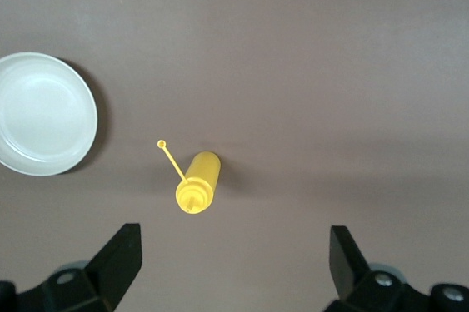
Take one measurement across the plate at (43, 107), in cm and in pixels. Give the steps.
True size ≈ 19.8 cm
Opposite edges: (44, 54), (44, 175)
Apparent size = 175 − 54 = 121 px
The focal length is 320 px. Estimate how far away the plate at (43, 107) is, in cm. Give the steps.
Distance = focal length × true size / apparent size = 320 × 19.8 / 121 = 52.4 cm
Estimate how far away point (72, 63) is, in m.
0.52
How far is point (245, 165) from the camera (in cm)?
54.6
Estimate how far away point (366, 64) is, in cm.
52.3
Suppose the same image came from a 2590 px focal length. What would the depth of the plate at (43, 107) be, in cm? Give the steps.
Distance = focal length × true size / apparent size = 2590 × 19.8 / 121 = 423.8 cm
